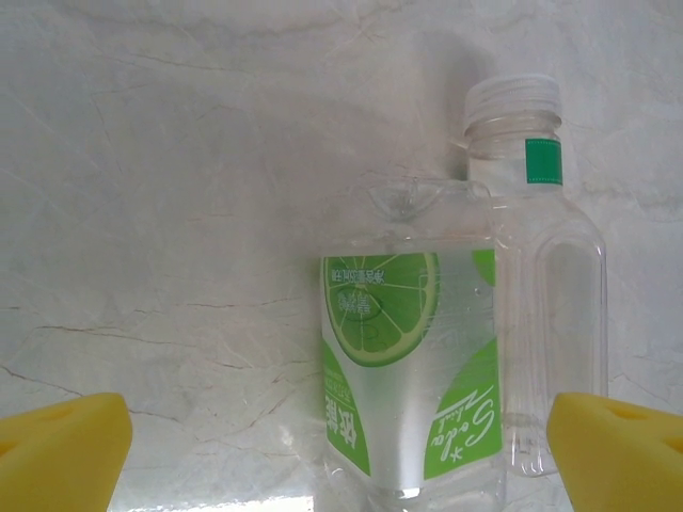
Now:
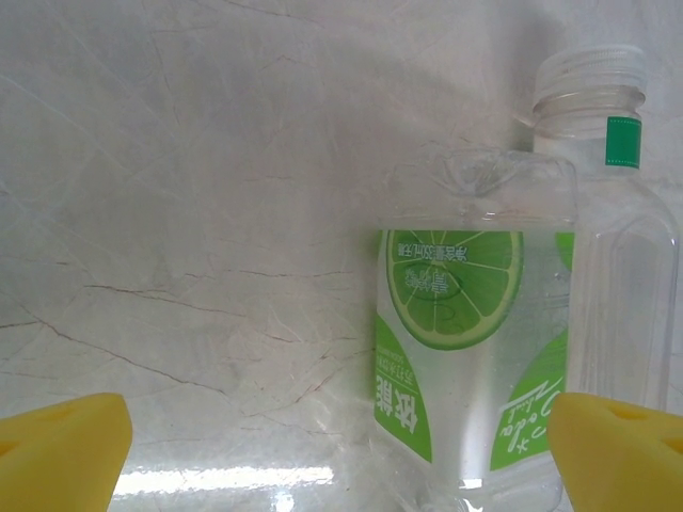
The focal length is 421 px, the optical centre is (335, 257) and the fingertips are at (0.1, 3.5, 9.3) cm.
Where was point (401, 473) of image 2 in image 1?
[349, 489]
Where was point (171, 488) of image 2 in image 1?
out of view
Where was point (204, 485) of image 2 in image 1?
out of view
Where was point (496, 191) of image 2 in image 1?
[418, 216]
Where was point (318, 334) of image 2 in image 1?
[269, 359]
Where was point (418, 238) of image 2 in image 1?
[345, 264]
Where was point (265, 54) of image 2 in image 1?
[201, 105]
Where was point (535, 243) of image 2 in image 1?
[451, 262]
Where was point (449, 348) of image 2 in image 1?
[376, 365]
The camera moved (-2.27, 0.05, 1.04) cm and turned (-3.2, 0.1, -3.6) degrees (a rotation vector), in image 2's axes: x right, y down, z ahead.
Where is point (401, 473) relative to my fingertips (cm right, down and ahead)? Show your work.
Match in image 1: (349, 489)
Lens distortion: small
With the camera's turn undone = (349, 489) rotated by (3.2, -0.1, 3.6) degrees = (334, 460)
Disparity in x = 334 - 401 = -67 px
Pixels from centre = 334 - 335 = -1 px
Depth = (focal length · move right - pixels from centre · move ahead) / disparity = (421 · (-2.27) - (-1) · 1.04) / (-67) = (-955.67 - (-1.04)) / (-67) = -954.63 / (-67) = 14.2 cm
Right of the camera = (x - centre x) · depth / focal length = (401 - 335) · 14.2 / 421 = 2.2 cm
Down from the camera = (y - centre y) · depth / focal length = (473 - 257) · 14.2 / 421 = 7.3 cm
From the fingertips = (right, down, depth) - fingertips = (2.2, 7.3, 14.2) - (0.1, 3.5, 9.3) = (2.1, 3.8, 4.9) cm
Between the fingers? no
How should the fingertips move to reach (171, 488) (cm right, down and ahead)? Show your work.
Match in image 1: out of view, so can't triangulate
Estimated depth ≈ 13.6 cm
Right of the camera ≈ -5.4 cm
Down from the camera ≈ 7.6 cm
From the fingertips = (right, down, depth) - fingertips = (-5.4, 7.6, 13.6) - (0.1, 3.5, 9.3) = (-5.5, 4.1, 4.3) cm
Between the fingers? no
